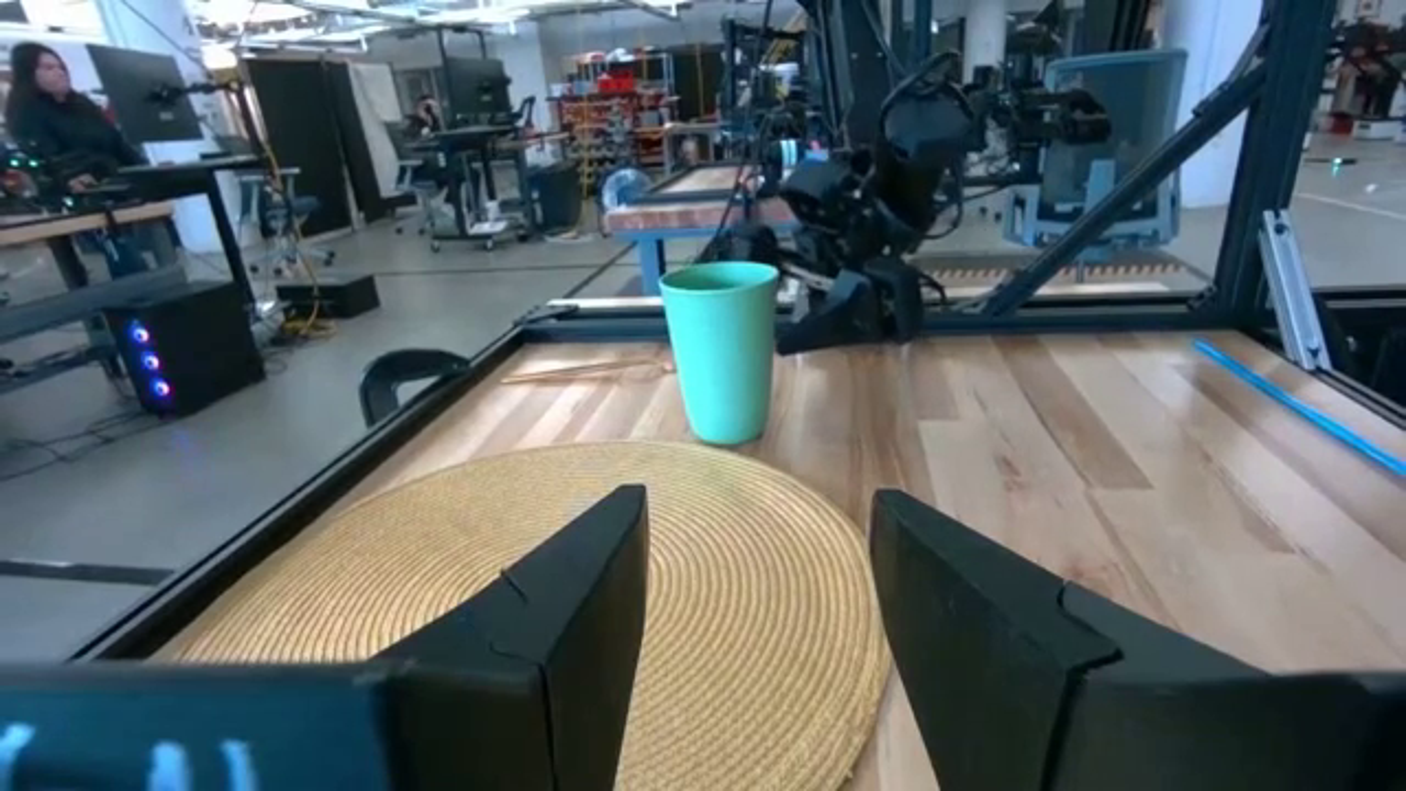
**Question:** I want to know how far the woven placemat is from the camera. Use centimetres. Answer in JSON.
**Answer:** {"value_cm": 32.4}

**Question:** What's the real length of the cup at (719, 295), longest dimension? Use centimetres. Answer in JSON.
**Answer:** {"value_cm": 13.6}

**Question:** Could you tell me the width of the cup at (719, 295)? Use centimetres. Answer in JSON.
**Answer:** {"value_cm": 6.9}

